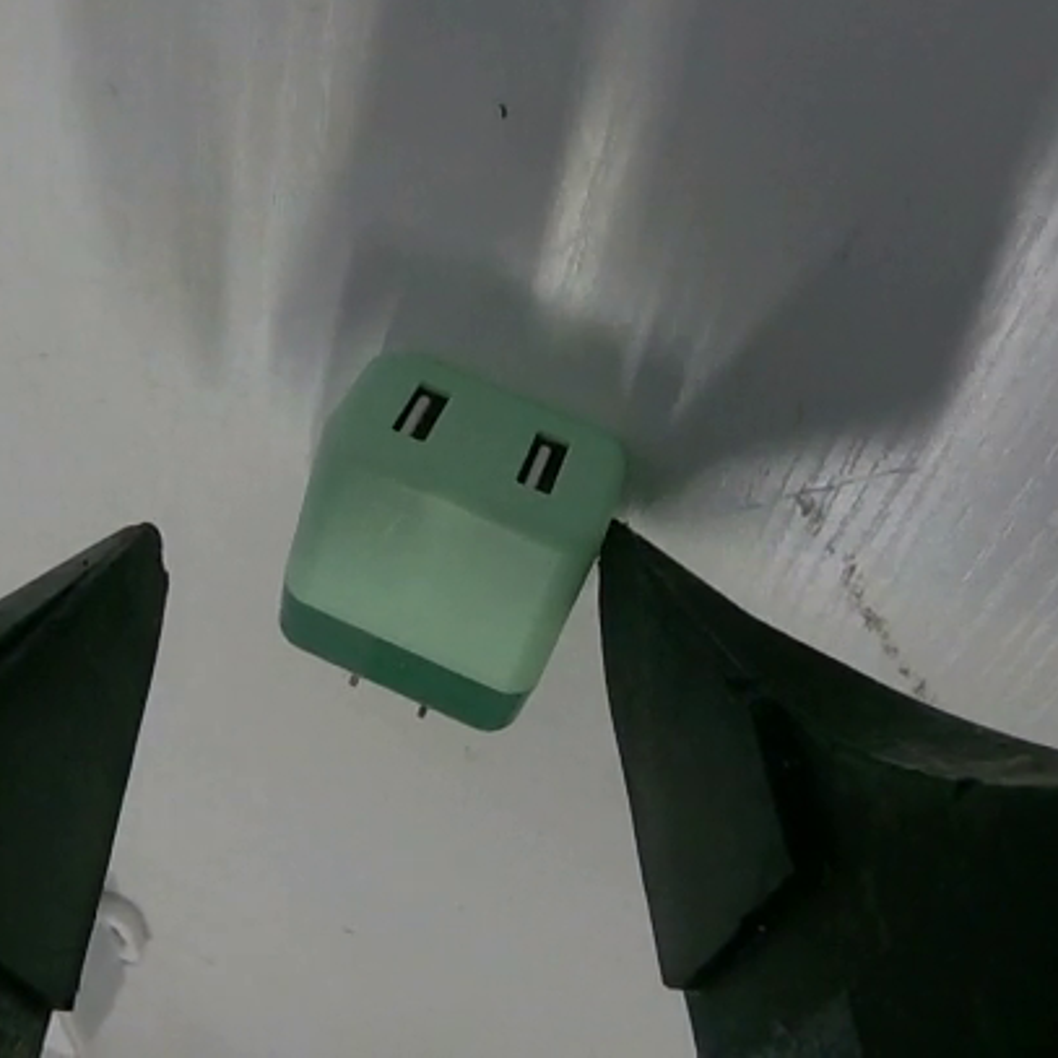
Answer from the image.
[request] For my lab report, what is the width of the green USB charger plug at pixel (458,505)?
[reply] 3.9 cm.
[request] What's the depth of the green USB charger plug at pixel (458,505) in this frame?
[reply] 13.3 cm.
